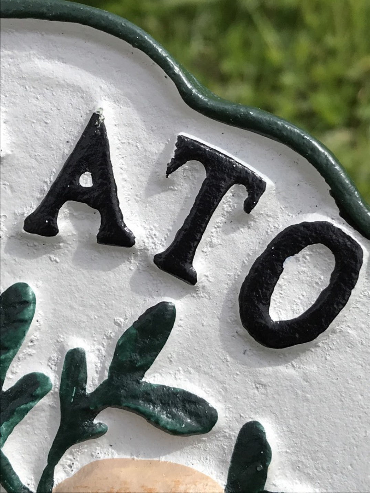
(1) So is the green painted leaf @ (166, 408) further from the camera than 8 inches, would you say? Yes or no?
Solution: no
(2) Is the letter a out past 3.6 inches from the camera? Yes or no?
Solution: yes
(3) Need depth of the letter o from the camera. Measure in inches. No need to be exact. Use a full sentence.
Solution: The letter o lies at roughly 5 inches from the camera.
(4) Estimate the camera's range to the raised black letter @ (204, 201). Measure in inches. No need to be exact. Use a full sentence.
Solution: The distance between the camera and the raised black letter @ (204, 201) comes out to 5 inches.
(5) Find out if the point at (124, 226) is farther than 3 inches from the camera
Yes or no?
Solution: yes
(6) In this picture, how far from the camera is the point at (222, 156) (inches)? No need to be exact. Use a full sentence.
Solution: The range from the camera to the point at (222, 156) is 5 inches.
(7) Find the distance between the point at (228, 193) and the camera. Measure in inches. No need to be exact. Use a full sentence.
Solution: The distance between the camera and the point at (228, 193) comes out to 5 inches.
